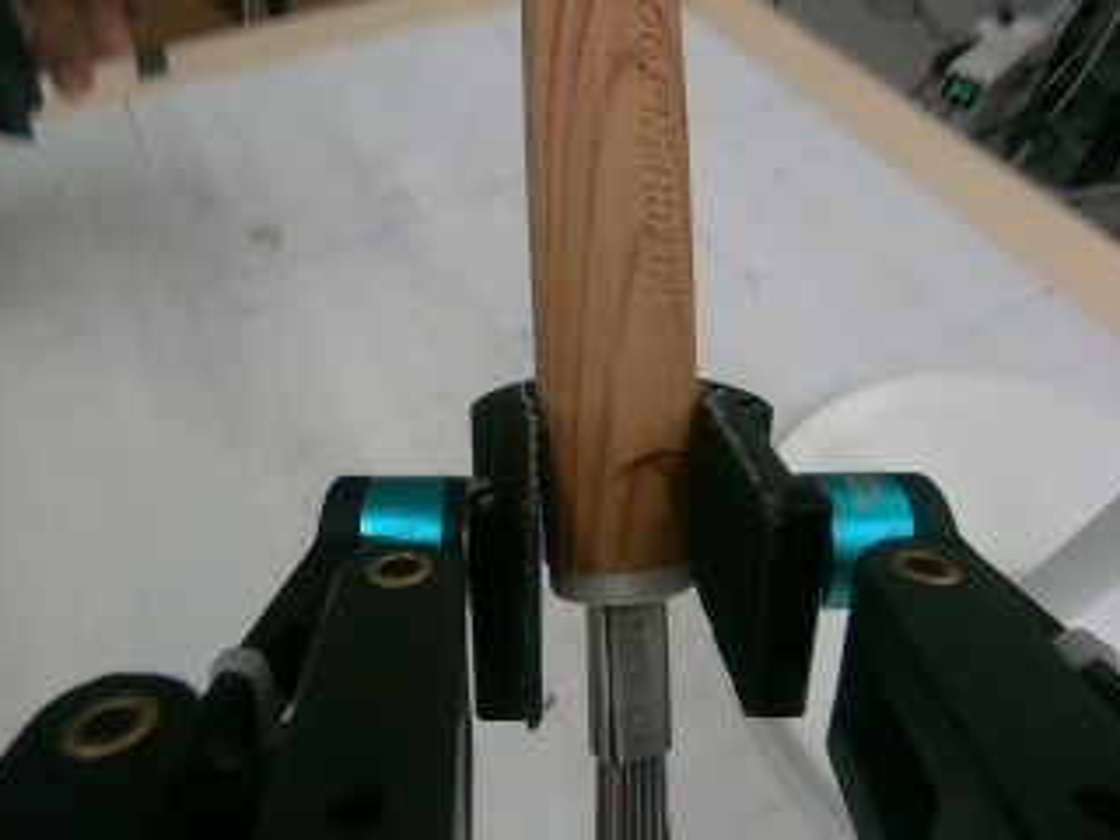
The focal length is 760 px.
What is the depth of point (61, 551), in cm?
29.2
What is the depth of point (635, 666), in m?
0.085
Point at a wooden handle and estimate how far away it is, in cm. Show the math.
Location: (603, 68)
Edges: (536, 302), (690, 296)
Size in the image = sqrt((690 - 536)**2 + (302 - 296)**2) = 154 px
Actual size ~ 1.7 cm
Distance from the camera = focal length * actual size / size in the image = 760 * 1.7 / 154 = 8.4 cm
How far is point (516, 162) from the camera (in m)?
0.441
